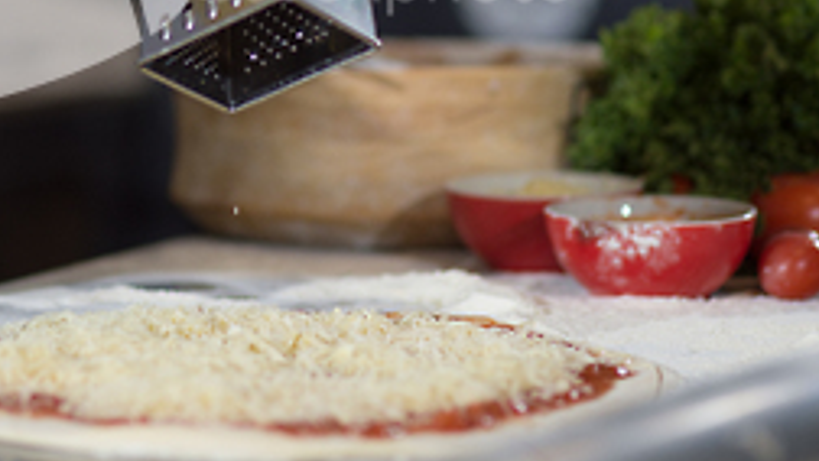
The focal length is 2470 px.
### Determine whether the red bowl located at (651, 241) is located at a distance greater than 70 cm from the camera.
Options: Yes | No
Yes

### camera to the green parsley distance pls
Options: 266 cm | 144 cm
144 cm

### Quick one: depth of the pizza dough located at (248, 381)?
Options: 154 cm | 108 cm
108 cm

